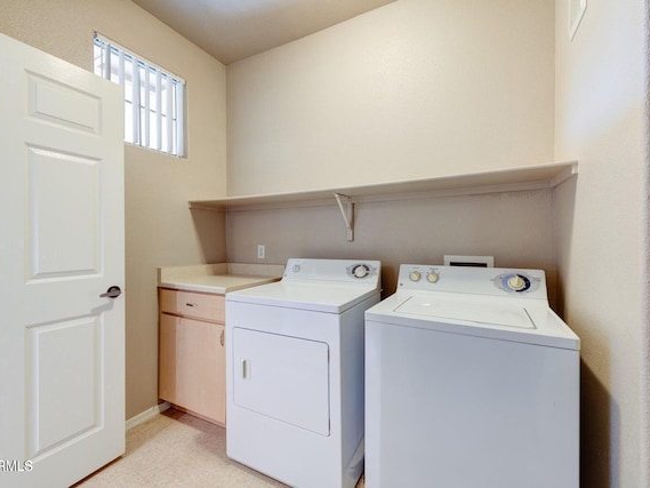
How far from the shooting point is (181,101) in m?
2.21

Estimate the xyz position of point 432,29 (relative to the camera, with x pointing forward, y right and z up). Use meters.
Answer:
(1.81, 0.64, 1.30)

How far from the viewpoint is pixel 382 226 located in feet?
6.48

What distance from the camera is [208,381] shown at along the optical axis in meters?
1.78

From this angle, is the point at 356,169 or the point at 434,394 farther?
the point at 356,169

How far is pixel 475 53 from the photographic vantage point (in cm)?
171

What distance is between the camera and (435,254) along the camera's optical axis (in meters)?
1.82

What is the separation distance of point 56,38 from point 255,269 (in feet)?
5.90

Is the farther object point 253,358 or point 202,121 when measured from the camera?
point 202,121

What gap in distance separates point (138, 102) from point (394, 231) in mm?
1918

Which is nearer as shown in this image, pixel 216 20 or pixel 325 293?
pixel 325 293

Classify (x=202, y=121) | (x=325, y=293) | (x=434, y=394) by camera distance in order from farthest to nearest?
(x=202, y=121) > (x=325, y=293) > (x=434, y=394)

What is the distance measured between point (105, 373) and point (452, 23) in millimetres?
2729

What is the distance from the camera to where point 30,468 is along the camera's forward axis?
4.01ft

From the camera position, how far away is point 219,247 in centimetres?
254

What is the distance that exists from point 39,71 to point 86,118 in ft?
0.74

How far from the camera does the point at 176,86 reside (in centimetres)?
221

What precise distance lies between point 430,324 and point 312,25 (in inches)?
84.8

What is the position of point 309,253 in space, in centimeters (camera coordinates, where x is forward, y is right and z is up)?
(222, -12, -7)

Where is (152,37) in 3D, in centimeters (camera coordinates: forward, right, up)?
(198, -117, 140)

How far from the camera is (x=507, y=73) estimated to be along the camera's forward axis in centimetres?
165

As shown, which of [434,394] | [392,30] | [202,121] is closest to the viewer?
[434,394]

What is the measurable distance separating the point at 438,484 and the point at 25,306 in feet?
5.80
